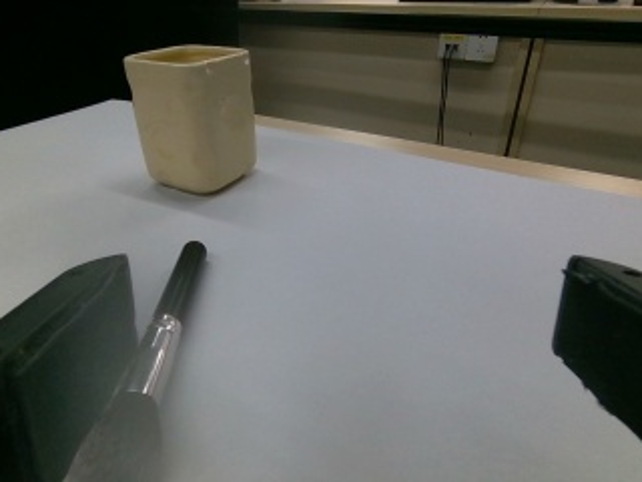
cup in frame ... true
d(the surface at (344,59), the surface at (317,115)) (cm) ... 24
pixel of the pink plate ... no pink plate in this image
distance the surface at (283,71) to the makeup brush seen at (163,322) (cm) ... 161
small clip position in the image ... no small clip in this image
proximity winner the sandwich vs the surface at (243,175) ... no sandwich visible
